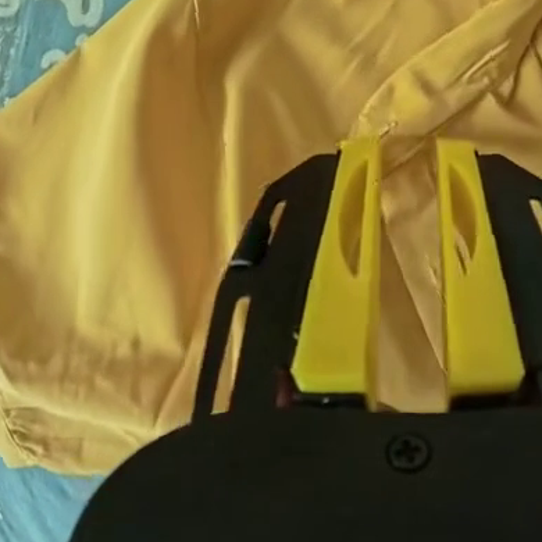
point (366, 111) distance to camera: 20 cm
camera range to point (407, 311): 20 cm
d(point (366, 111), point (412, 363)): 14 cm
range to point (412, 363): 20 cm
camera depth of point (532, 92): 18 cm
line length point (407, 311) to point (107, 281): 17 cm
